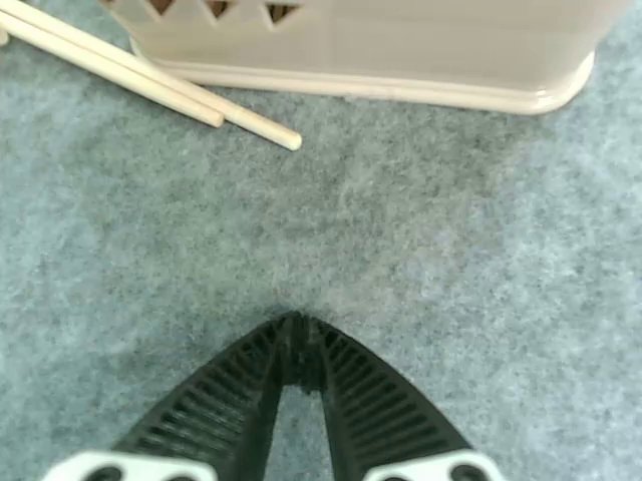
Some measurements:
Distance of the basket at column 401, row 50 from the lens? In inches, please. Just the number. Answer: 5.6
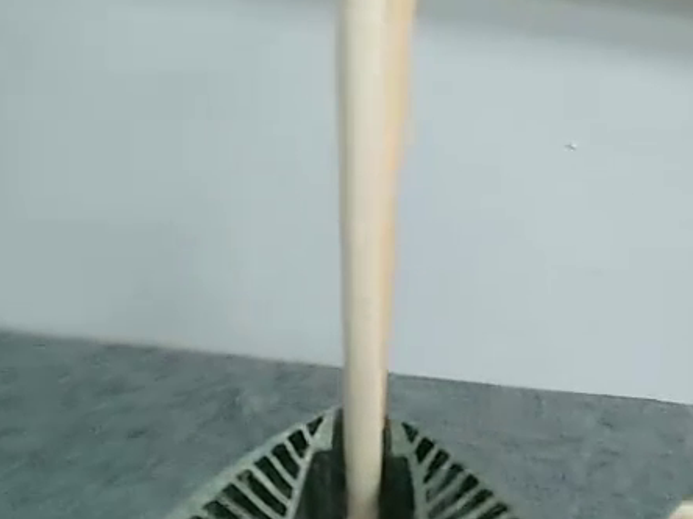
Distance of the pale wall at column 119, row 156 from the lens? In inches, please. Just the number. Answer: 17.2
